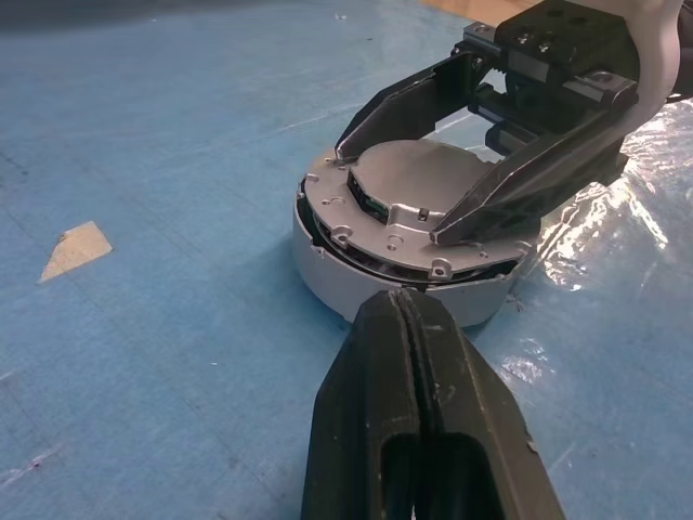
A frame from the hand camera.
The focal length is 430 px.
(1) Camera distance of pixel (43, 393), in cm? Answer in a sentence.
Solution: The distance from the camera to pixel (43, 393) is 13.2cm.
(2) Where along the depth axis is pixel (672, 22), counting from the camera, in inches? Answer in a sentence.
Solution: From the lens, pixel (672, 22) is about 5.7in away.
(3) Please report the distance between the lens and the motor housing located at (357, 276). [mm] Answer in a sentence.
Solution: From the lens, the motor housing located at (357, 276) is about 138mm away.
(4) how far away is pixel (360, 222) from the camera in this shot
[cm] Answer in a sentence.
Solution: Seen from the camera, pixel (360, 222) lies at a depth of 14.7cm.
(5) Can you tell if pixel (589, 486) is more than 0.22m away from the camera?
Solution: no
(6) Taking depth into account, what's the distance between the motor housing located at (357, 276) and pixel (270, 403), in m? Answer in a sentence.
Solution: The vector from the motor housing located at (357, 276) to pixel (270, 403) has a length of 0.050m.
